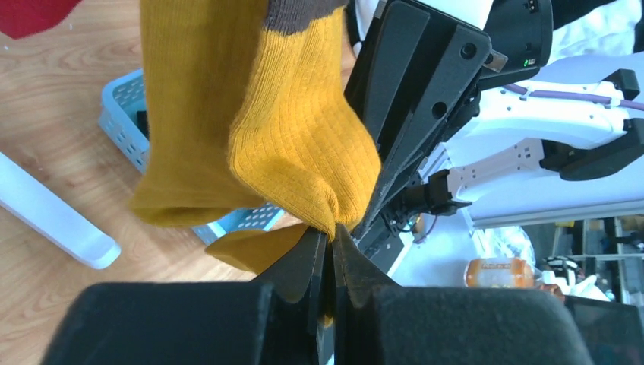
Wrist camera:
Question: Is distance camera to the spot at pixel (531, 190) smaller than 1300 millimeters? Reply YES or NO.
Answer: YES.

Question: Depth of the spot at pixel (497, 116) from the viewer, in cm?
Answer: Approx. 33.2 centimeters.

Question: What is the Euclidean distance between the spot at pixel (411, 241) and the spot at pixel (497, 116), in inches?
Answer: Approx. 18.1 inches.

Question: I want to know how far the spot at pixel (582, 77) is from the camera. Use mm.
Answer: Approx. 714 millimeters.

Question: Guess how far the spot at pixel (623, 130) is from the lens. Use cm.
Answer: Approx. 34.5 centimeters.

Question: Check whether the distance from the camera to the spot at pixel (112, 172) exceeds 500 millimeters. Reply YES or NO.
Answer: NO.

